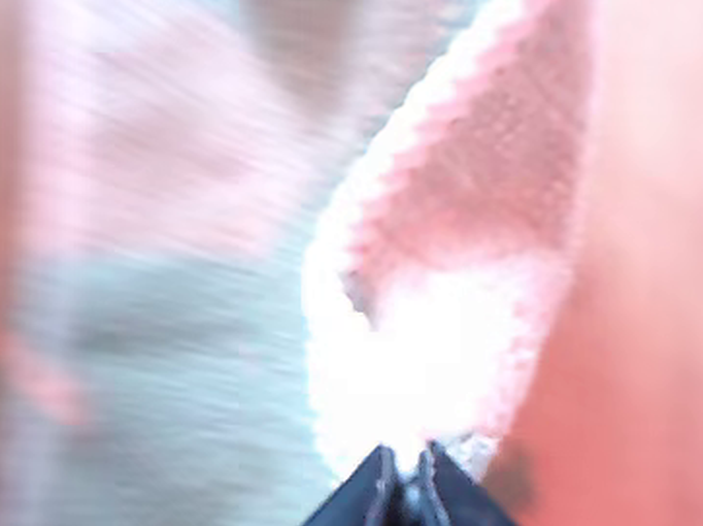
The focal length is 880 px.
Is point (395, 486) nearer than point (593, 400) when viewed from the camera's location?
Yes

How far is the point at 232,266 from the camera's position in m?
0.314

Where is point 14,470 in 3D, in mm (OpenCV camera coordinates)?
(-113, 70, 299)

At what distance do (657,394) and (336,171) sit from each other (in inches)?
5.35

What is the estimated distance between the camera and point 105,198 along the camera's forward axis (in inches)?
12.79

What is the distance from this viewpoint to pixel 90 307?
0.314 meters

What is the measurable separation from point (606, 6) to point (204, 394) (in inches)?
8.09

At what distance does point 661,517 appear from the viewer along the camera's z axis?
279mm

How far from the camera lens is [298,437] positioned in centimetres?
29.4

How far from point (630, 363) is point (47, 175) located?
0.719ft

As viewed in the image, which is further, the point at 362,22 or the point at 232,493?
the point at 362,22

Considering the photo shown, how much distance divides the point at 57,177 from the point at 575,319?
19.4cm

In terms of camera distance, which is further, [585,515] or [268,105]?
[268,105]

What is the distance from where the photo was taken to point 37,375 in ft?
1.011

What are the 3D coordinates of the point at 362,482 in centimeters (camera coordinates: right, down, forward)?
(0.1, 2.9, 11.6)

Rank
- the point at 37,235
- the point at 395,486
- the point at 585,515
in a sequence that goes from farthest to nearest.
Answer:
the point at 37,235 > the point at 585,515 > the point at 395,486

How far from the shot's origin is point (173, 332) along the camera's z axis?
12.15 inches

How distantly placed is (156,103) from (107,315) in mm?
82

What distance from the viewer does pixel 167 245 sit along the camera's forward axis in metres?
0.318

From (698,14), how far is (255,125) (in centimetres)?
17.0

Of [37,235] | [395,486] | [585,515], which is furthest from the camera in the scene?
[37,235]

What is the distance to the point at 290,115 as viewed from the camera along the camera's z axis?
0.329 metres

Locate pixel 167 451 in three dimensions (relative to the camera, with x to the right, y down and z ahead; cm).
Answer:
(-6.2, 6.4, 29.7)
